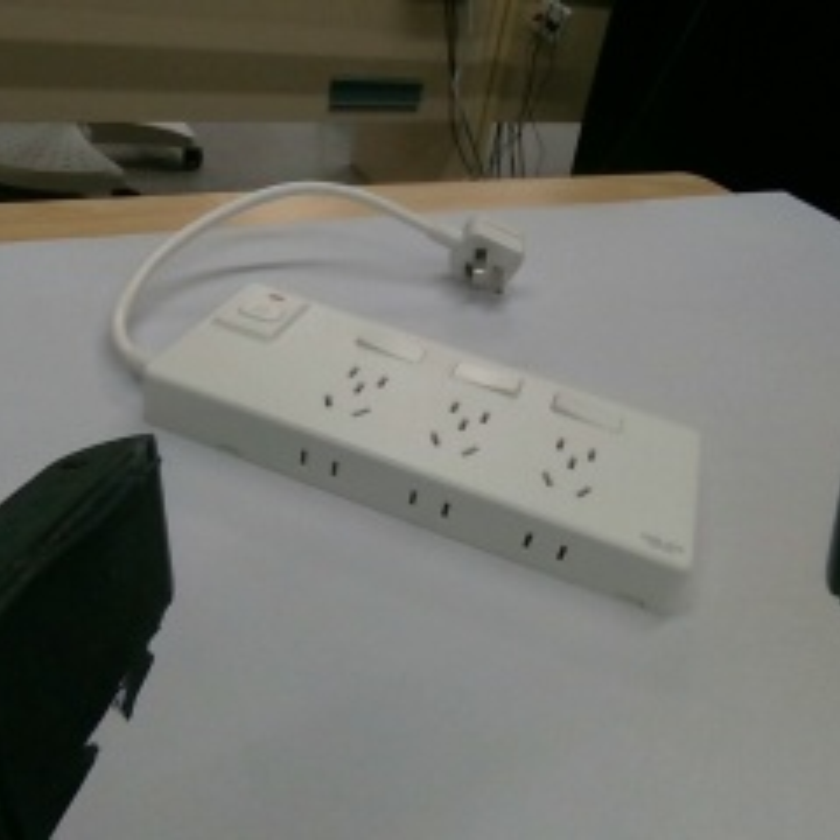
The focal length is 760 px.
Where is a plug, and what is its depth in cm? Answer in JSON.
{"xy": [488, 250], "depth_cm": 41.7}
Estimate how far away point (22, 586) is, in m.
0.065
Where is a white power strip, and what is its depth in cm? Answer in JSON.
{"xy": [519, 463], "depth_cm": 28.2}
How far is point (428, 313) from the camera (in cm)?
40.9
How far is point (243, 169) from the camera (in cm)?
217.1
